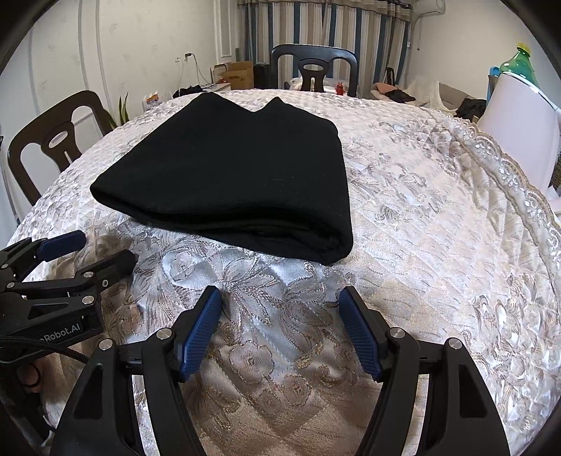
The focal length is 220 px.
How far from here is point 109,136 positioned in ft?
1.041

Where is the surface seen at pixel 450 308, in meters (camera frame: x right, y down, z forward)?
(0.101, 0.043, 0.092)

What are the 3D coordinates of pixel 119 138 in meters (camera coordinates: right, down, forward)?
(-0.297, -0.181, 0.293)

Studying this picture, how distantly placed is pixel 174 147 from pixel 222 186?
0.084m

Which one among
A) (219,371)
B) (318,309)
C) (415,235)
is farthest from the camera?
(415,235)

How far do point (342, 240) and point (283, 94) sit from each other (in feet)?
1.459

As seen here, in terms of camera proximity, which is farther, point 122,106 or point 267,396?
point 122,106

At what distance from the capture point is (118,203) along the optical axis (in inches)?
5.10

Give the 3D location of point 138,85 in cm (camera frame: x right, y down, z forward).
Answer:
(-120.9, -129.8, 123.6)

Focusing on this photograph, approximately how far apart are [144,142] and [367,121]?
12.45 inches

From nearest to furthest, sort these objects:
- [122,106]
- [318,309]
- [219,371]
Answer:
1. [219,371]
2. [318,309]
3. [122,106]

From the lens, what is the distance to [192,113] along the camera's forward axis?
199 millimetres

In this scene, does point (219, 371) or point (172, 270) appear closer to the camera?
point (219, 371)

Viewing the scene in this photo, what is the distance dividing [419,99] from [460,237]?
3133mm

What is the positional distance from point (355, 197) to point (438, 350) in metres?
0.124

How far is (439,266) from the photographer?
0.113m

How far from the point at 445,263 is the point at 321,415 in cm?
12.0

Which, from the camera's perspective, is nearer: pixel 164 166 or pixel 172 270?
pixel 172 270

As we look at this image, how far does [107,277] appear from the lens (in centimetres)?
9.6

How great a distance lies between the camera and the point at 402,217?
0.467 feet

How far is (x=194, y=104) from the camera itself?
209 millimetres

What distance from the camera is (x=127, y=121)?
121.4 cm

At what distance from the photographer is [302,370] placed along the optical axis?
0.281 ft
